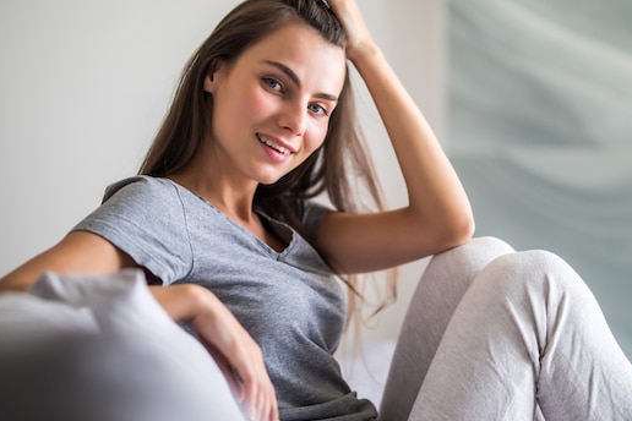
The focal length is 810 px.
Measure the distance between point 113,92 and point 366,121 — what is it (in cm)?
82

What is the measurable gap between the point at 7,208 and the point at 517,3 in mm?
1718

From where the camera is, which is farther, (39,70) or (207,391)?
(39,70)

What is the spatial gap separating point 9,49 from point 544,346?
1.84 meters

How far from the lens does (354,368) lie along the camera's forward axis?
2.12 m

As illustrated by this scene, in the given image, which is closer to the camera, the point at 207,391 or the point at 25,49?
the point at 207,391

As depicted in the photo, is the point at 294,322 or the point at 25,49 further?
the point at 25,49

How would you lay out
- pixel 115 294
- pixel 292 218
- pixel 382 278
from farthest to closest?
pixel 382 278, pixel 292 218, pixel 115 294

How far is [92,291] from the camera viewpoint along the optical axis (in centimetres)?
77

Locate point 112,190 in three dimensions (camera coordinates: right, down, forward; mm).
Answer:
(-317, -31, 1263)

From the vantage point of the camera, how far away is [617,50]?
2684 mm

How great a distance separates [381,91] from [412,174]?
172mm

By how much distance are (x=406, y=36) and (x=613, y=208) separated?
0.90m

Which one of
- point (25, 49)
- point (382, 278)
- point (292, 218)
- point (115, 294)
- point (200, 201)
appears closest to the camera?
point (115, 294)

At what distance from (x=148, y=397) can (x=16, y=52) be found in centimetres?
193

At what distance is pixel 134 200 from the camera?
3.80 ft

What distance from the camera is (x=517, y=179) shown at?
104 inches

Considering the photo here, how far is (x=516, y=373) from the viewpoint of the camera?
3.77 ft

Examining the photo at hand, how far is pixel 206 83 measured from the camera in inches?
56.9

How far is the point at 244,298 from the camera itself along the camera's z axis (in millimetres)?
1279

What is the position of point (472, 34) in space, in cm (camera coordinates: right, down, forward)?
(51, -57, 261)

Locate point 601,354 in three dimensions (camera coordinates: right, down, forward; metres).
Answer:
(0.41, 0.21, 1.16)

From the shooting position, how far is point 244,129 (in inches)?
53.9
